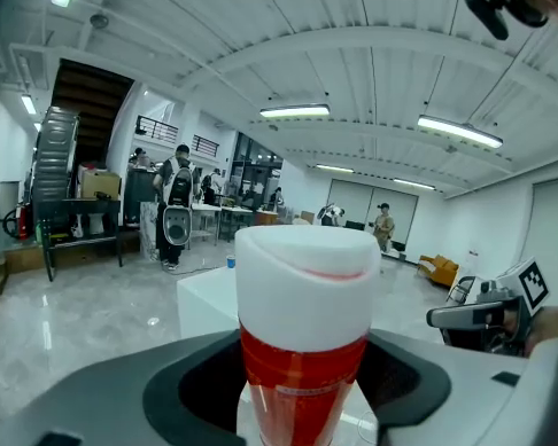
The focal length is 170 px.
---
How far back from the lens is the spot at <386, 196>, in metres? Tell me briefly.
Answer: The spot at <386, 196> sits about 4.73 m away.
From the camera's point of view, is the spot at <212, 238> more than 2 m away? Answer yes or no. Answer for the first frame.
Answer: Yes
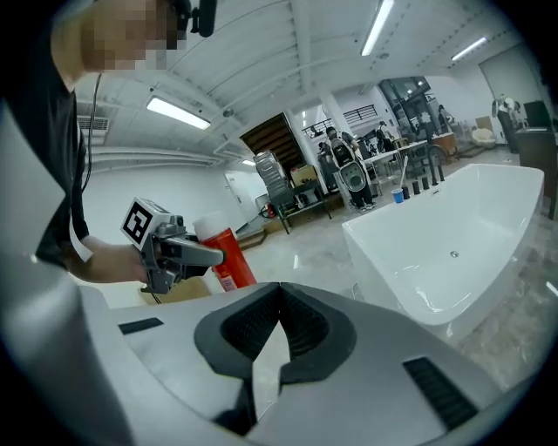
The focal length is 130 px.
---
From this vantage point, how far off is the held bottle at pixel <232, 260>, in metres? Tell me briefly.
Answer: I'd estimate 0.20 m.
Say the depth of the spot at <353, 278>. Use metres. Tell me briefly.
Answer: Estimated at 1.03 m.
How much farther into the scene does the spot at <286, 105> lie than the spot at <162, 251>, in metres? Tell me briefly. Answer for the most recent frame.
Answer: 2.31 m farther.
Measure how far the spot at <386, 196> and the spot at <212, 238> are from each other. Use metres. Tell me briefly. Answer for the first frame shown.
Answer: They're about 5.05 m apart.
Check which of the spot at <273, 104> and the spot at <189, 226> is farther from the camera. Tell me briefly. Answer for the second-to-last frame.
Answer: It's the spot at <273, 104>.
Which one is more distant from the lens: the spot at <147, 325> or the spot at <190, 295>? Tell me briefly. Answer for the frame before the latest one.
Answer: The more distant is the spot at <147, 325>.
